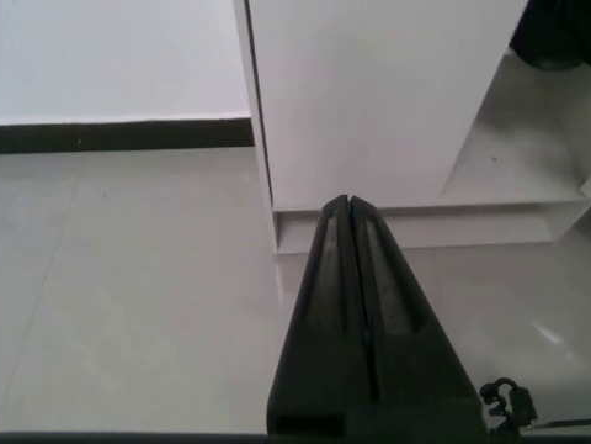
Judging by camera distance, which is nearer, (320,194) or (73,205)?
(320,194)

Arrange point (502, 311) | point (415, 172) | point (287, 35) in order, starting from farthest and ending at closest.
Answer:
1. point (502, 311)
2. point (415, 172)
3. point (287, 35)

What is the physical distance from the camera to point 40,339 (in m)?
0.579

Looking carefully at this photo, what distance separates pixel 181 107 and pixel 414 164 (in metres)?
0.421

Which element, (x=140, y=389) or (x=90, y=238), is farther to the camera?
(x=90, y=238)

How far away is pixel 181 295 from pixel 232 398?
0.563 feet

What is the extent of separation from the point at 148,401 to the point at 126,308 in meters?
0.140

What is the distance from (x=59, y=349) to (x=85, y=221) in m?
0.214

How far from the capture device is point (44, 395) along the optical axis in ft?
1.763

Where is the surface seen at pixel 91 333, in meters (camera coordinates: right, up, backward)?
(-0.289, -0.158, -0.583)

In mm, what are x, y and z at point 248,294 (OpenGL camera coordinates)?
(-72, -109, -616)

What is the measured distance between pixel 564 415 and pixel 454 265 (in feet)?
0.809

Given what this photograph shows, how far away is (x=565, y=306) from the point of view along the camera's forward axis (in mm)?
599

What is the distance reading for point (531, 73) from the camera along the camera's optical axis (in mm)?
643

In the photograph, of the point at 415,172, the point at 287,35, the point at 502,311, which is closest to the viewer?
the point at 287,35

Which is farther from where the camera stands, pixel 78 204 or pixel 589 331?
pixel 78 204

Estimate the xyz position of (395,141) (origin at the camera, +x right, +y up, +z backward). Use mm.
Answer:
(111, 89, -445)

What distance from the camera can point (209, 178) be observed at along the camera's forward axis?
738mm

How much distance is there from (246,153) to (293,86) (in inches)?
15.70

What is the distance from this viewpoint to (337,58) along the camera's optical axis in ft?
1.176

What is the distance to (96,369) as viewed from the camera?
555mm

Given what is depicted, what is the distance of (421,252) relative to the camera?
65.4 centimetres

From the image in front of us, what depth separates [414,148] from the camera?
1.496 feet
